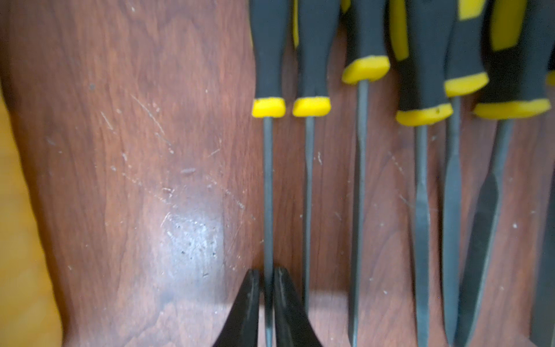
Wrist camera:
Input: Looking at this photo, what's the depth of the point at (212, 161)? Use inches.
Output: It's roughly 3.4 in from the lens.
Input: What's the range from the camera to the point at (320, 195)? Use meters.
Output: Its depth is about 0.087 m.
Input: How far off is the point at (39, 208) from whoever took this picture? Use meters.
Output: Close to 0.091 m.
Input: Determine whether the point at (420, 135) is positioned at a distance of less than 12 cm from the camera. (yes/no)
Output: Yes
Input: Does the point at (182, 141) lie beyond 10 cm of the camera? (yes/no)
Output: No
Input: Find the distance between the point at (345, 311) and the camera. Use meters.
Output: Roughly 0.098 m.
